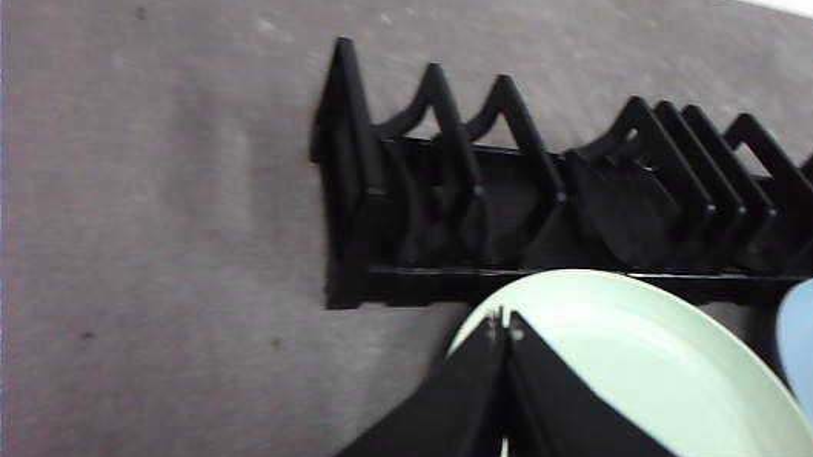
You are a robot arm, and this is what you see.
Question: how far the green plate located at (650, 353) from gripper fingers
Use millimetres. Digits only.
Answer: 268

